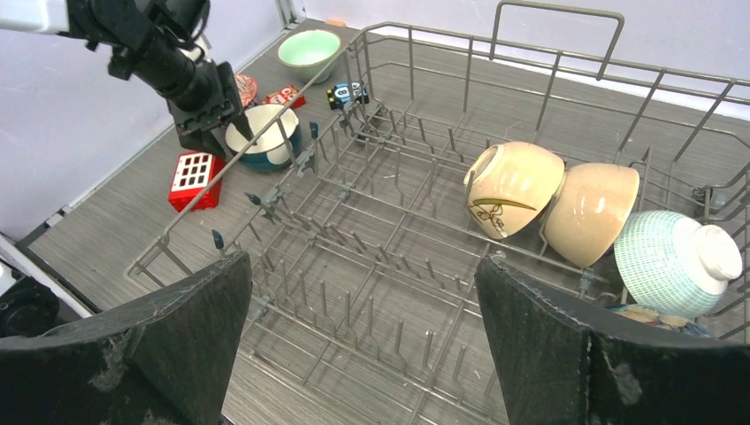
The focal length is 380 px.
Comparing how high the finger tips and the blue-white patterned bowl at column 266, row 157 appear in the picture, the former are lower.
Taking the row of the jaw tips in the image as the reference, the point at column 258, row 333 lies below it.
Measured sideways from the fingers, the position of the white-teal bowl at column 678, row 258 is 272 mm right.
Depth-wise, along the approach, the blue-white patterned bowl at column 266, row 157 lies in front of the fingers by 346 mm.
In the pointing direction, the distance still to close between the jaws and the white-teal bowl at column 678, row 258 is 101 mm.
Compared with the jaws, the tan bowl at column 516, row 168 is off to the right.
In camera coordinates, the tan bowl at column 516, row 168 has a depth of 393 mm.
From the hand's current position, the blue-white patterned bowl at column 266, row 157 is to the left.
